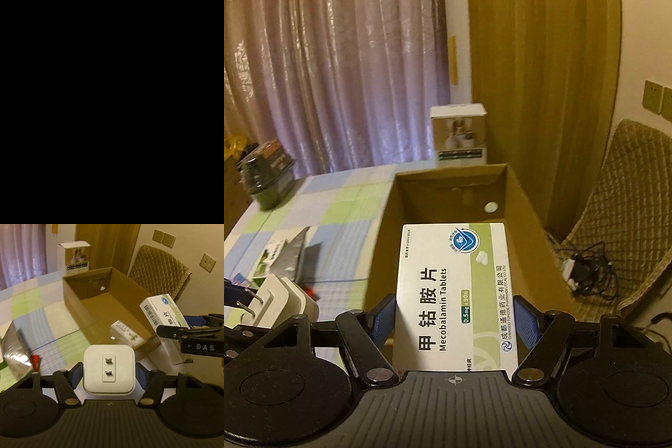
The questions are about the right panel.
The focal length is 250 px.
Compute the depth of the cardboard box near column 384, row 241 in camera coordinates. Roughly is fine. It's 34 centimetres away.
Is the spot at column 392, row 124 in excess of 100 centimetres from the lens? yes
Estimate the distance from the camera to the spot at column 447, row 93. Roughly is fine. Approximately 135 centimetres.
